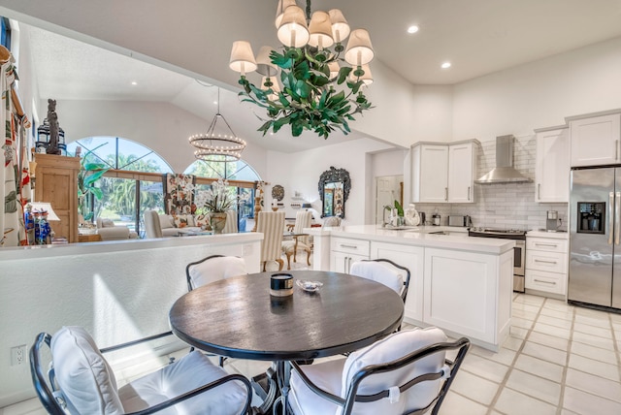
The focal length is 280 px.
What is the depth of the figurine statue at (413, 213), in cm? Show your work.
Endpoints: (412, 204), (412, 226)
Actual span ≈ 31.4 cm
Apparent span = 226 - 204 = 22 px
Depth = focal length · actual span / apparent span = 280 · 31.4 / 22 = 399.6 cm
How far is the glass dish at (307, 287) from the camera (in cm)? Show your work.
Endpoints: (295, 283), (322, 285)
Actual span ≈ 15.2 cm
Apparent span = √((322 - 295)² + (285 - 283)²) = 27 px
Depth = focal length · actual span / apparent span = 280 · 15.2 / 27 = 157.6 cm
